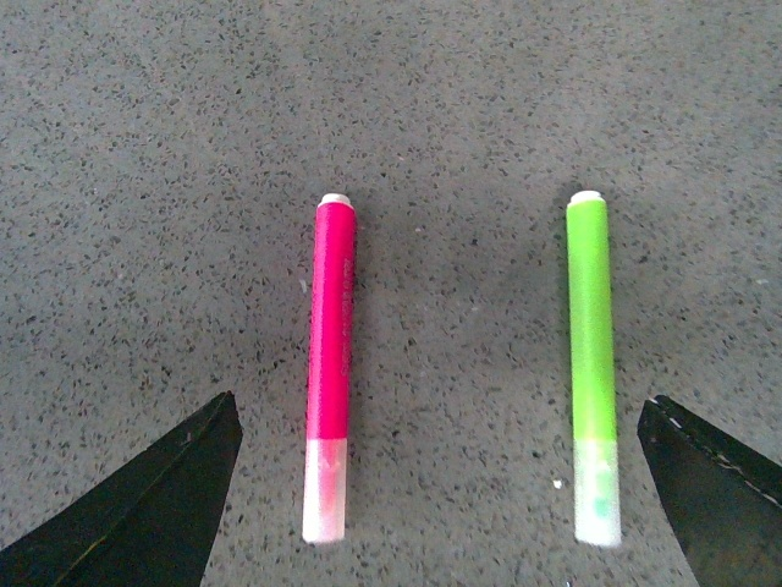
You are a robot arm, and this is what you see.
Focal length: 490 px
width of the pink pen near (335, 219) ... 1.5 centimetres
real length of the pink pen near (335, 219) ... 13.1 centimetres
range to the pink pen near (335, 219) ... 19.3 centimetres
